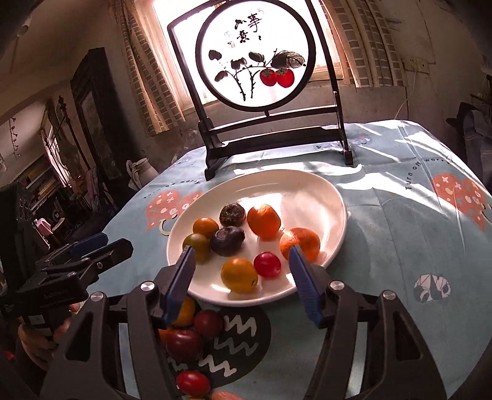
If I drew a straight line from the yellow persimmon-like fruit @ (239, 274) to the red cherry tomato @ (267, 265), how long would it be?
about 31 millimetres
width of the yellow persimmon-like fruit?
about 39 millimetres
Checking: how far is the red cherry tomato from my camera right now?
about 189 millimetres
